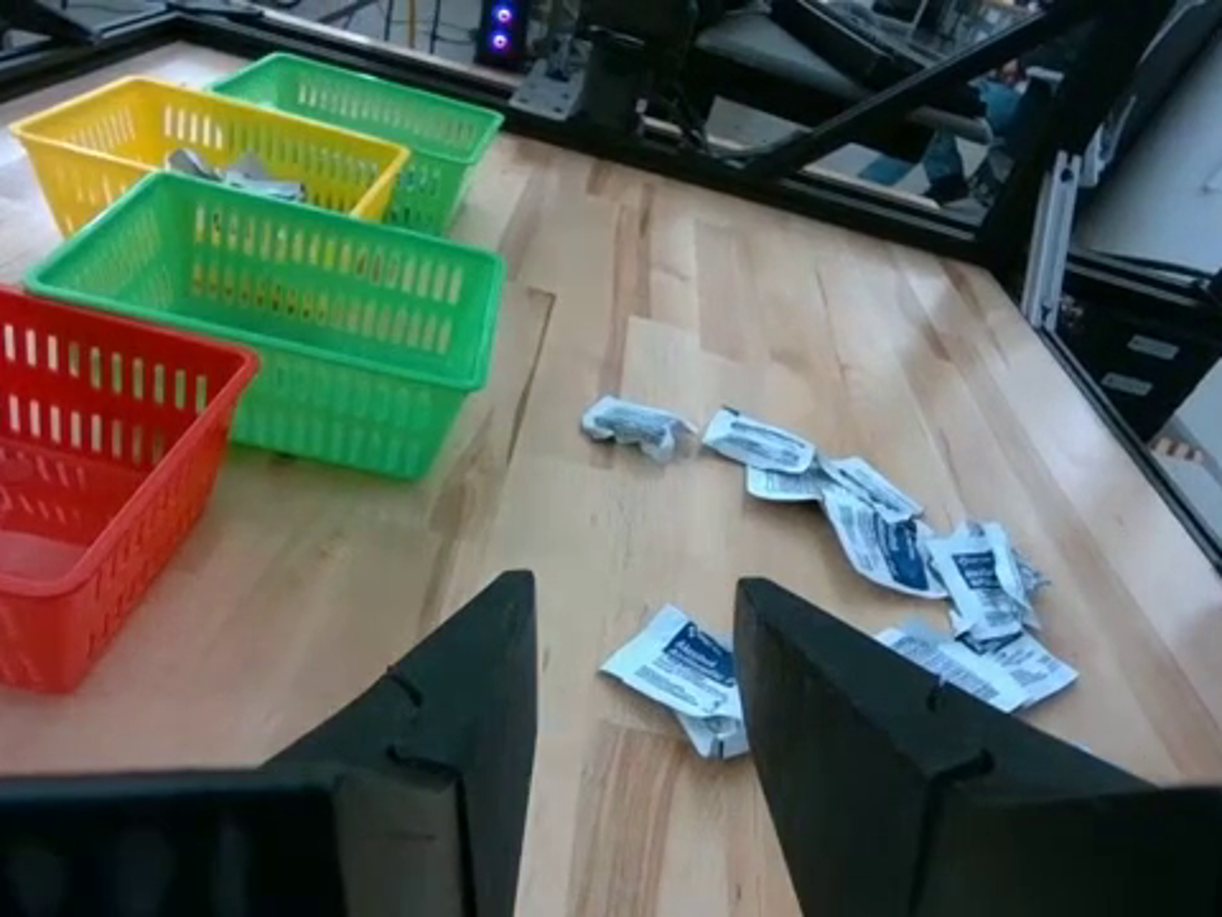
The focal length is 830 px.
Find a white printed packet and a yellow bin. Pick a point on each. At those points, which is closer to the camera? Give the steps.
White printed packet: at (757, 444), depth ≈ 40.7 cm
Yellow bin: at (146, 105), depth ≈ 45.5 cm
Depths: 40.7 < 45.5
Answer: white printed packet
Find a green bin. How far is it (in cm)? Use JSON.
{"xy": [362, 301], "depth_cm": 38.5}
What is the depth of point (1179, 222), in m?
3.226
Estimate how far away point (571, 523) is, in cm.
33.7
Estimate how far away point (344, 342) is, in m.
0.390
